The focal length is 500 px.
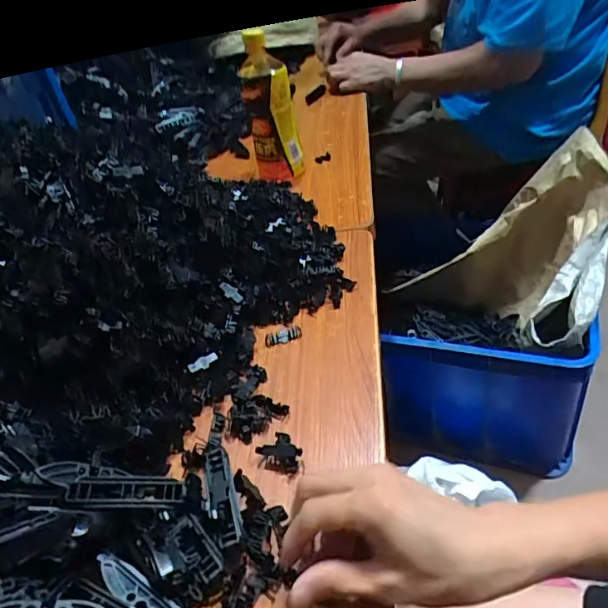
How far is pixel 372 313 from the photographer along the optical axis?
0.48 metres

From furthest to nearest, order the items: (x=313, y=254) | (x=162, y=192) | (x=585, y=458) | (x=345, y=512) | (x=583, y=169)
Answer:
(x=585, y=458) > (x=583, y=169) > (x=313, y=254) > (x=162, y=192) > (x=345, y=512)

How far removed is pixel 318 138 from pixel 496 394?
543mm

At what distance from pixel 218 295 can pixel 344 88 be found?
71.4 centimetres

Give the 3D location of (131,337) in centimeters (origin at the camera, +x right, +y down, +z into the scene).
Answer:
(-14.1, 2.8, 41.2)

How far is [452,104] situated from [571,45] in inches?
8.10

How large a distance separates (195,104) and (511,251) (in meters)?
0.69

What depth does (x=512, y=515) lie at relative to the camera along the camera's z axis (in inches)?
11.16

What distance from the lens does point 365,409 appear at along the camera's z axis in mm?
394

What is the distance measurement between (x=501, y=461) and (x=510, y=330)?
0.881 ft

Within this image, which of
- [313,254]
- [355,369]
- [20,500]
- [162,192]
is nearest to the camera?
[20,500]

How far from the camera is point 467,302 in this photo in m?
1.19

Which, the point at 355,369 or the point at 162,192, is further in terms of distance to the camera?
the point at 162,192

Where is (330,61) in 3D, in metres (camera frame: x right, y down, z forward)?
(0.053, -0.491, 1.021)

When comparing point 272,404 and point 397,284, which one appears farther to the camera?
point 397,284

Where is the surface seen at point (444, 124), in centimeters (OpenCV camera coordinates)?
(26.8, -34.3, 96.0)

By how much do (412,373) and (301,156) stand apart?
431mm

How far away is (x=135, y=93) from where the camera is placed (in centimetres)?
88.5

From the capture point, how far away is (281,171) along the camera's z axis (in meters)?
0.71

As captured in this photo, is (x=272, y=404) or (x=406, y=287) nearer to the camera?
(x=272, y=404)

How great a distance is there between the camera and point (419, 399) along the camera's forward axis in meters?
0.95

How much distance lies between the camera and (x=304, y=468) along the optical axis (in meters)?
0.36

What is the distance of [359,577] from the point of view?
0.860 ft
